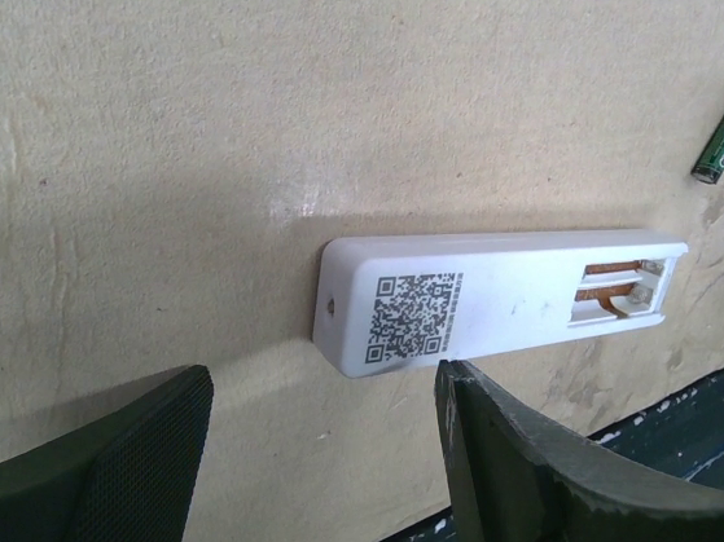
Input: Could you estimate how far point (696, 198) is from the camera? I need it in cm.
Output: 24.2 centimetres.
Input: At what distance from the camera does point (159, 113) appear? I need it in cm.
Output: 12.2 centimetres.
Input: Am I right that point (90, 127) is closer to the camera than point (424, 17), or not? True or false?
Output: True.
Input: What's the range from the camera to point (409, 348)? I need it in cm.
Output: 15.7 centimetres.
